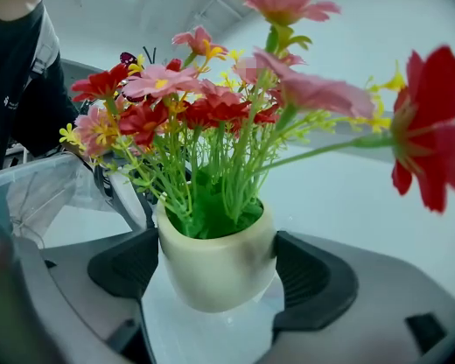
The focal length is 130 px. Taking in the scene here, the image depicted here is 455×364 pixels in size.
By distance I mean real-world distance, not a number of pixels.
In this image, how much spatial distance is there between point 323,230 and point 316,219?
6.8cm

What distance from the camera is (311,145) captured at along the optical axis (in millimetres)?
660

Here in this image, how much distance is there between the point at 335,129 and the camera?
0.562 metres

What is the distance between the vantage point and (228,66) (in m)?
1.048

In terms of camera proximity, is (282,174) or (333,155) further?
(282,174)

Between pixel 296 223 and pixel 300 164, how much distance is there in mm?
328

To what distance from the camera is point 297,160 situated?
2.338ft

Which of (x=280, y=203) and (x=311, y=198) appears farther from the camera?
(x=280, y=203)

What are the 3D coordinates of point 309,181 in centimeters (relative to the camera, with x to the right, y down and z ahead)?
(43.8, 0.5, 65.7)

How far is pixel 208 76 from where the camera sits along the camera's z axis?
1375mm

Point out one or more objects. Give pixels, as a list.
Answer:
- cream pot (217, 263)

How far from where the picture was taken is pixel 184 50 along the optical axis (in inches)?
72.40

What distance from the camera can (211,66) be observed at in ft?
4.456

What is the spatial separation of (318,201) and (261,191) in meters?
0.349

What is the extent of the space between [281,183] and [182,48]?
310.9 centimetres

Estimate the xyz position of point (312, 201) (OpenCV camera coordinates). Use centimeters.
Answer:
(44.1, 10.9, 63.2)

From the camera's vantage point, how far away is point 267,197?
0.833 metres
